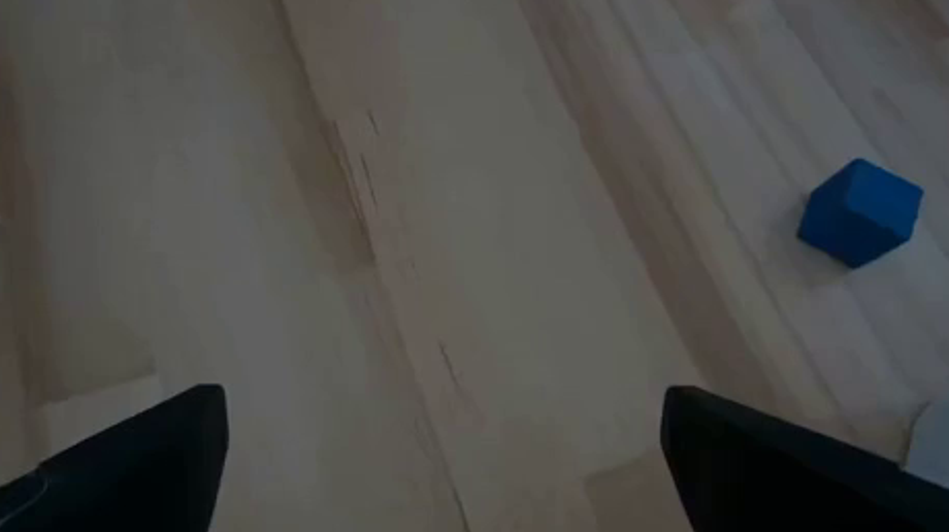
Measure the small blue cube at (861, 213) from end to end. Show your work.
True span: about 4.0 cm
Edges: (840, 259), (882, 170)
Span in the image = sqrt((882 - 840)^2 + (259 - 170)^2) = 98 px
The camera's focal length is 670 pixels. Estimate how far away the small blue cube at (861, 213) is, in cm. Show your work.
Depth = focal length * true span / span in the image = 670 * 4.0 / 98 = 27.3 cm
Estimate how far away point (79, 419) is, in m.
0.24
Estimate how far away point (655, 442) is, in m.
0.26
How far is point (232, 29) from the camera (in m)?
0.31
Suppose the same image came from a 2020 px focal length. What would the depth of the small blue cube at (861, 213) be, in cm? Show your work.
Depth = focal length * true span / span in the image = 2020 * 4.0 / 98 = 82.4 cm
